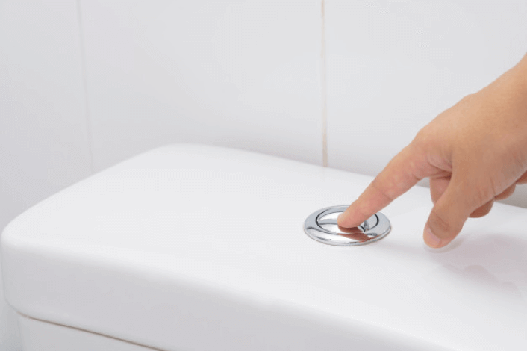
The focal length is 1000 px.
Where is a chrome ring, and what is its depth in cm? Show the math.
Location: (344, 237)
Endpoints: (304, 226), (389, 231)
Span in the image = √((389 − 304)² + (231 − 226)²) = 85 px
True span ≈ 6.4 cm
Distance from the camera = focal length × true span ÷ span in the image = 1000 × 6.4 ÷ 85 = 75.3 cm
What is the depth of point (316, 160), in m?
0.92
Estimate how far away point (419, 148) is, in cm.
69.3
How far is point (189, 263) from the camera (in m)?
0.71
